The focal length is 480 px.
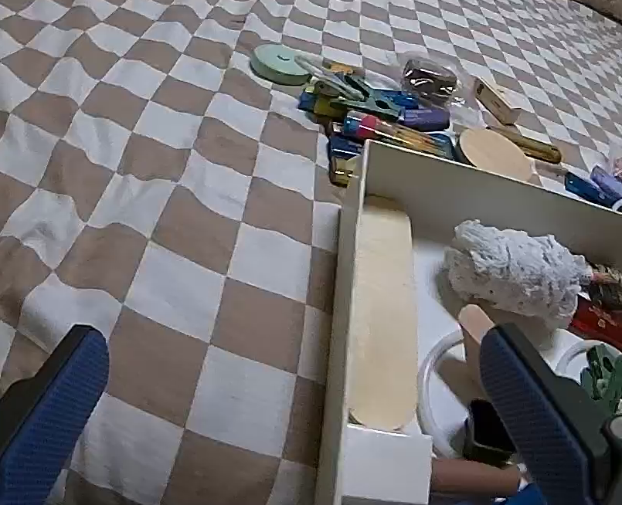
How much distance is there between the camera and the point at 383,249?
0.830 feet

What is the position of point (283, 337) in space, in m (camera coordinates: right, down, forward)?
(-0.013, 0.040, 0.218)

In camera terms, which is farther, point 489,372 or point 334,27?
point 334,27

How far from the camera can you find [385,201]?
275 mm

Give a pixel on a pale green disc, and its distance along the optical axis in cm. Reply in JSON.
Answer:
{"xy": [280, 62], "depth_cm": 37.0}

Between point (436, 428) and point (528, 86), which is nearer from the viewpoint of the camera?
point (436, 428)

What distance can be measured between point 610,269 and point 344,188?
20.5 centimetres

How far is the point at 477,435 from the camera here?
19.8 cm

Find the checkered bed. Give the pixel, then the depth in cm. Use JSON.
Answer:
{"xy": [62, 131], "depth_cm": 24.3}

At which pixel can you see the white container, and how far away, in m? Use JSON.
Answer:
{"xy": [526, 201], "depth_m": 0.271}

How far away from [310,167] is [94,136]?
0.134m

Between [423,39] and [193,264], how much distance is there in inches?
17.17

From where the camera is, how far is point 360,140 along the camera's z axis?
1.097 ft

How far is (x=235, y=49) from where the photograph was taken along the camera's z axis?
37.1cm

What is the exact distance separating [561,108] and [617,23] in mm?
794

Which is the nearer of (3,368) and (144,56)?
(3,368)

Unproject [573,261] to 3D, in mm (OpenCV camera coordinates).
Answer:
(151, 9, 243)

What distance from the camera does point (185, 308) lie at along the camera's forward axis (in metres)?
0.209

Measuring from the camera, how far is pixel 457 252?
253mm

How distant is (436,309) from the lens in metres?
0.255
